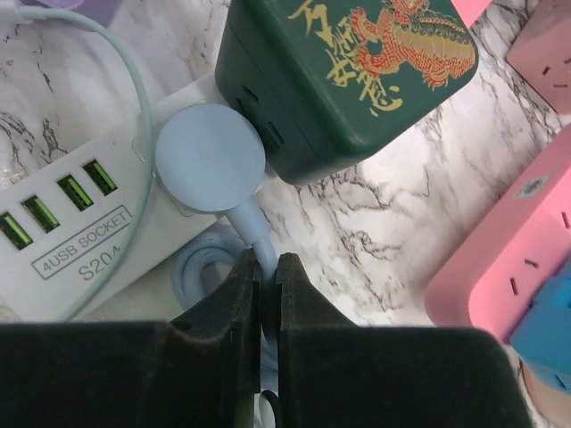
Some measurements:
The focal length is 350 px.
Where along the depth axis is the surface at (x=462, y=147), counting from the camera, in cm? Around 20.9 cm
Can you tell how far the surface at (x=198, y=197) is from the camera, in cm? Around 11.5 cm
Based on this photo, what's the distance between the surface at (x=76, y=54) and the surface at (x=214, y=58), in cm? Around 6.2 cm
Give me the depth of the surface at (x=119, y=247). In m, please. Around 0.118 m
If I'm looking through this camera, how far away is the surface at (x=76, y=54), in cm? Around 15.8 cm
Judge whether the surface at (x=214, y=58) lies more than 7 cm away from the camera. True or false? True
